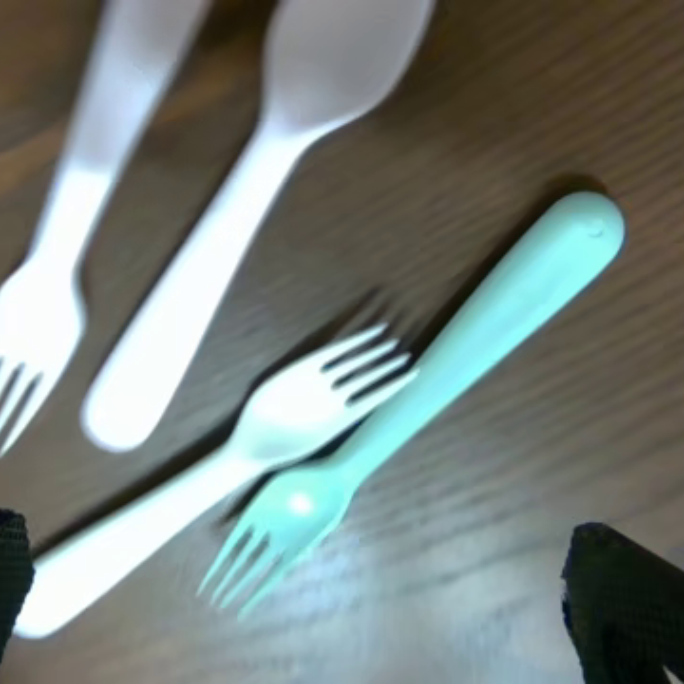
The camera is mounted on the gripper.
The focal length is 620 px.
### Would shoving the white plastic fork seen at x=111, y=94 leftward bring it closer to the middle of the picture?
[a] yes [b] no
[b]

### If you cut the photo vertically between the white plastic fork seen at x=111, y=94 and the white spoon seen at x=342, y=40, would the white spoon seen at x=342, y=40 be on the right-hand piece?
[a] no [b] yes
[b]

